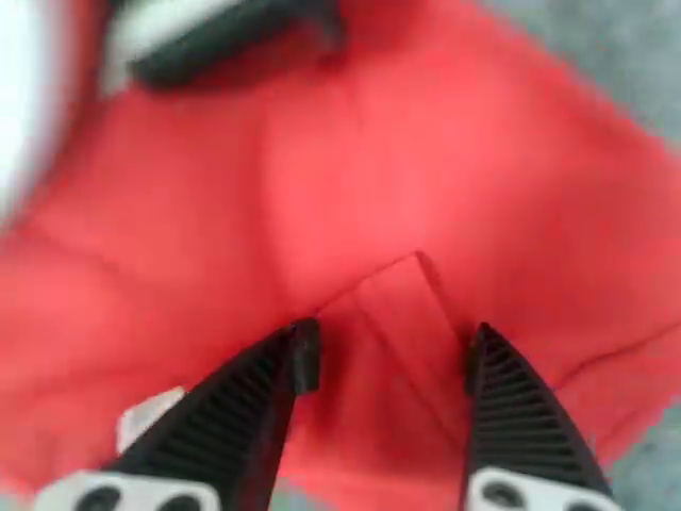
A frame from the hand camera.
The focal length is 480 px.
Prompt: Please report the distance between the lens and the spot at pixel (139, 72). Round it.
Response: 12 cm

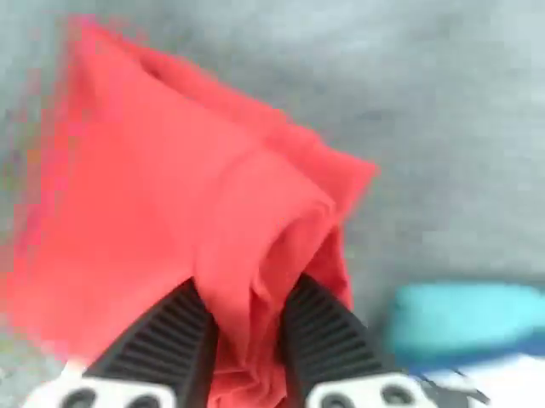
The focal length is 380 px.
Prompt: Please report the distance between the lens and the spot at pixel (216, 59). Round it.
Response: 22 cm

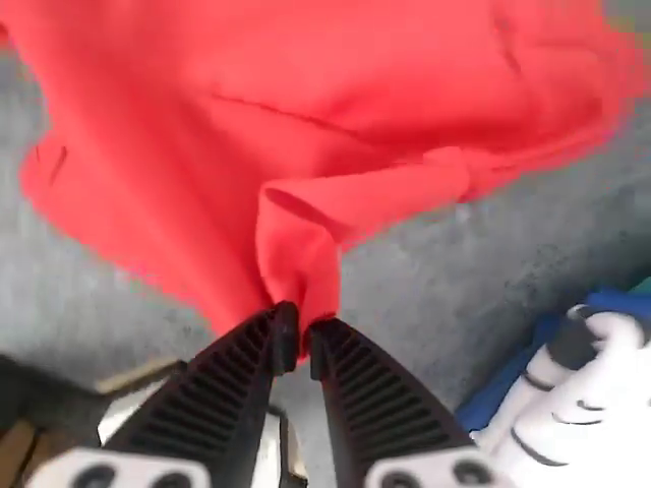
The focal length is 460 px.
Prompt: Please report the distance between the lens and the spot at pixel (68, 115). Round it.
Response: 17 cm

